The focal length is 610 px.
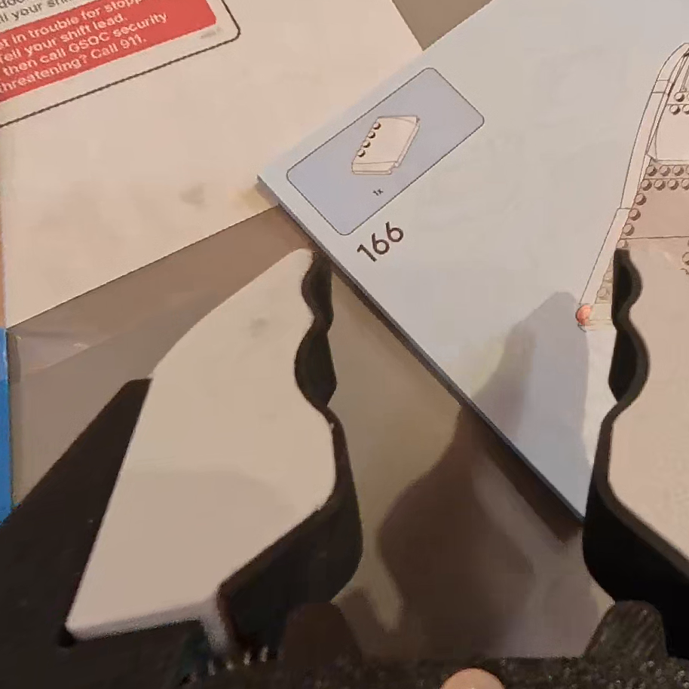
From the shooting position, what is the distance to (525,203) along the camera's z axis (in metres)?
0.162

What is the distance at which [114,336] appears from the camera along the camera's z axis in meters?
0.168

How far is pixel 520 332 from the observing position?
156mm

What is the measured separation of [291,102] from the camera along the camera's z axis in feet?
0.579

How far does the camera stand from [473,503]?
153 mm

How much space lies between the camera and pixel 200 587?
0.228 ft

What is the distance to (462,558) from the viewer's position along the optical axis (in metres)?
0.151

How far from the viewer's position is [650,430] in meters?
0.074

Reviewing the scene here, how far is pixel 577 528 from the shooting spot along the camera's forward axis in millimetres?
150
